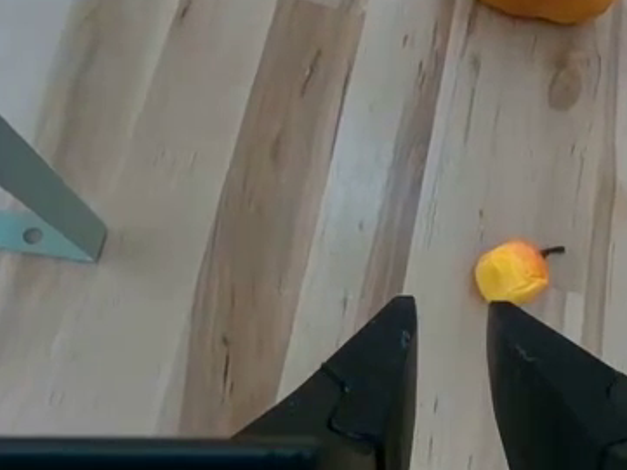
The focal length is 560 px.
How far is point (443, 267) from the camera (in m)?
0.263
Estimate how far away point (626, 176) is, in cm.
29.2
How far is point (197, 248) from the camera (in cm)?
24.5
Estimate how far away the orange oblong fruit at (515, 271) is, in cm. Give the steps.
Physical span ≈ 3.2 cm
Opposite edges: (475, 267), (549, 275)
Span in pixels = √((549 − 475)² + (275 − 267)²) = 74 px
Distance = focal length × physical span ÷ span in pixels = 560 × 3.2 ÷ 74 = 24.2 cm
